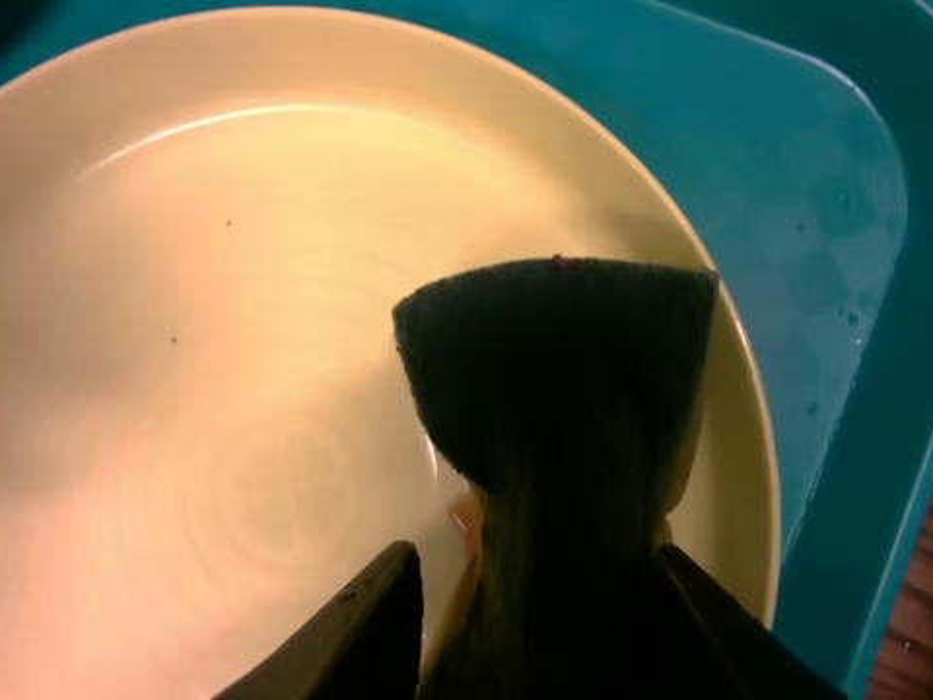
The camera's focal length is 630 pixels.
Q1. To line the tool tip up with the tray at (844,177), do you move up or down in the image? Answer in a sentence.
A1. The gripper, to aim squarely at the tray, must move in the image up.

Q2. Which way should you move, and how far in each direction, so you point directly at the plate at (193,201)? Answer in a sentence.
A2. To aim the arm at the plate at (193,201), jog it 2.9 in to the left and 1.7 in up.

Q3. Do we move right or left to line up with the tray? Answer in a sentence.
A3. Aligning the TCP with the tray requires a shift to the right.

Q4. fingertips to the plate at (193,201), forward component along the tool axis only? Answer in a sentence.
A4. The forward offset of the plate at (193,201) from the gripper's fingertips along the tool axis is 2.6 in.

